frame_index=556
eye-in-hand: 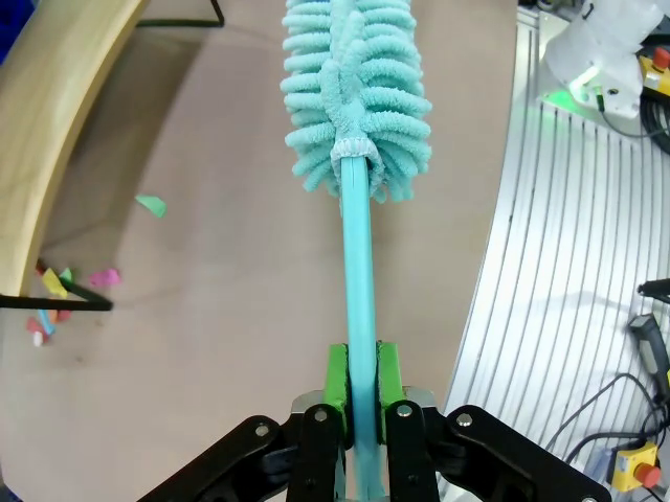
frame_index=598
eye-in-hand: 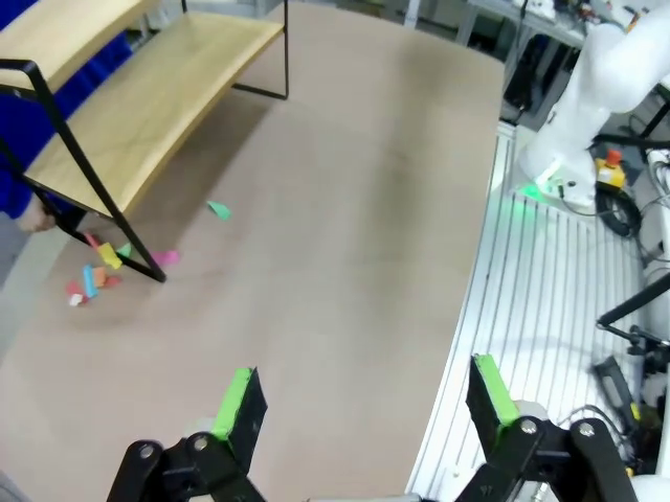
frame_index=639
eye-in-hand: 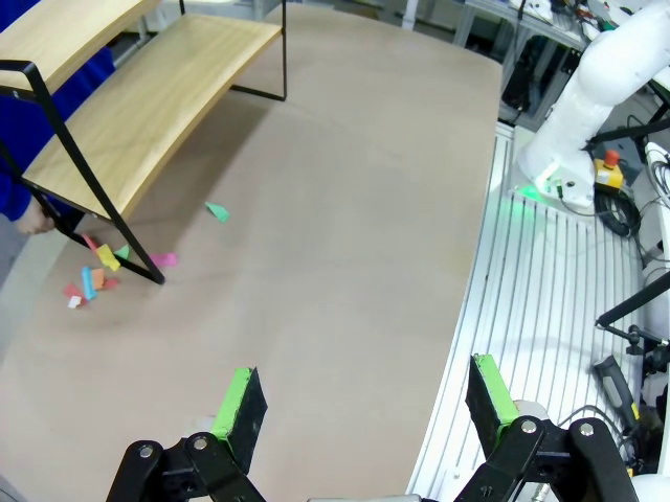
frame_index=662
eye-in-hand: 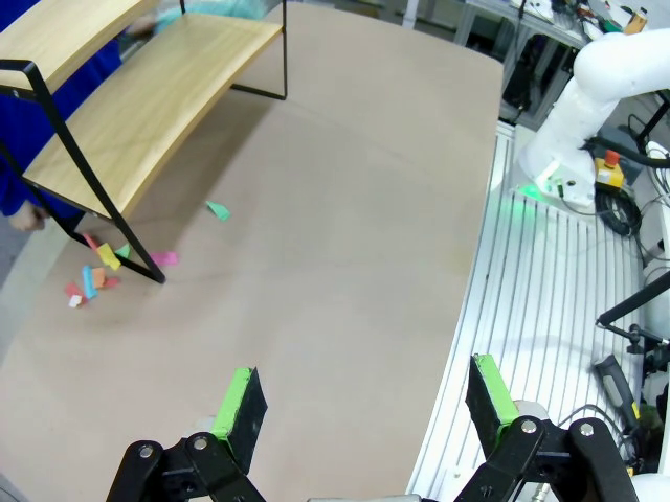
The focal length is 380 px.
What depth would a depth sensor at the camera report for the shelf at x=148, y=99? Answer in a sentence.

It's 42.3 cm away.

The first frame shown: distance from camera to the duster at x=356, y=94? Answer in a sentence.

I'd estimate 13.2 cm.

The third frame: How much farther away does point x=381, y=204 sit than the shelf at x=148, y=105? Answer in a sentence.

My estimate is 15.2 cm.

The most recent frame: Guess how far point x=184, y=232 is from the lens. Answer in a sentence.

It's 52.3 cm away.

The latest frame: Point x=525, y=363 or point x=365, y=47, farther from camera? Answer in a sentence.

Point x=365, y=47, it's more distant.

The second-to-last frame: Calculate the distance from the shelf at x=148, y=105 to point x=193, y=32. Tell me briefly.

Close to 18.4 cm.

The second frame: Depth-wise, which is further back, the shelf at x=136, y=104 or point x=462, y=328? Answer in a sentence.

It would be point x=462, y=328.

